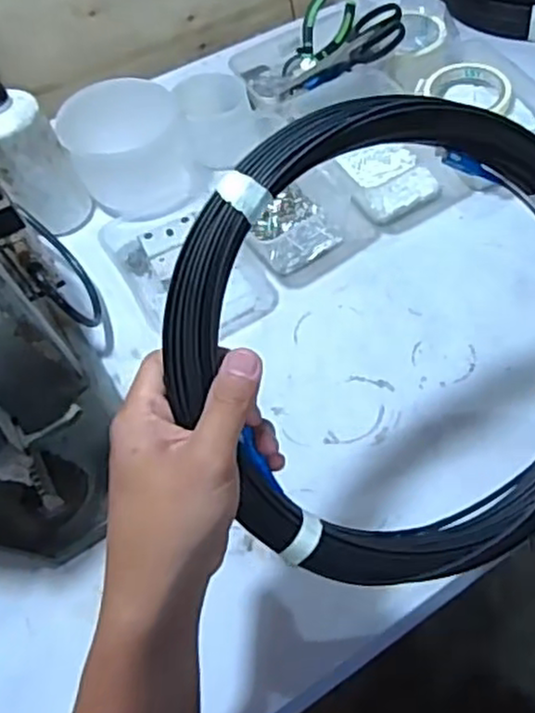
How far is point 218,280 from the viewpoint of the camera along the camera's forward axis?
1.193 ft

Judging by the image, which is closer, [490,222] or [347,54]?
[490,222]

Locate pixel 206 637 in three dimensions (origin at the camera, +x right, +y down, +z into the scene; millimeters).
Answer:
(-37, 197, 497)

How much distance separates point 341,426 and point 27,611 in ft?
0.90

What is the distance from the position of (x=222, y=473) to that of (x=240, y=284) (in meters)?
0.38

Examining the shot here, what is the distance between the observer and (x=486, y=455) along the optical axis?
52.4cm

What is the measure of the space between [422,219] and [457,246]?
0.05 metres

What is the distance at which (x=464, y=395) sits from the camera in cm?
56.7

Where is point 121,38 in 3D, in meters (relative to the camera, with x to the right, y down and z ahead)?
(-0.193, -0.453, 1.001)

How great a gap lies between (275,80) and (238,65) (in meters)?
0.05

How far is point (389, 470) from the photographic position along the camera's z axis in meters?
0.55

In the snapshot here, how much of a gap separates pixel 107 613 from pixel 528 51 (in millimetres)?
793

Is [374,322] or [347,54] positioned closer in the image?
[374,322]

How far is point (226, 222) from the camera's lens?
0.36 metres

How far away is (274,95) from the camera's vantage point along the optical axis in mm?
828

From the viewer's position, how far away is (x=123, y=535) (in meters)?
0.35

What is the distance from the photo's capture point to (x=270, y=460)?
389 mm

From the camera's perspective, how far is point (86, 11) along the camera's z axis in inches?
37.59

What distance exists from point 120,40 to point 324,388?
66.8 centimetres

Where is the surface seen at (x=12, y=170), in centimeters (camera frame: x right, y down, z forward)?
(-23.6, -18.3, 71.0)
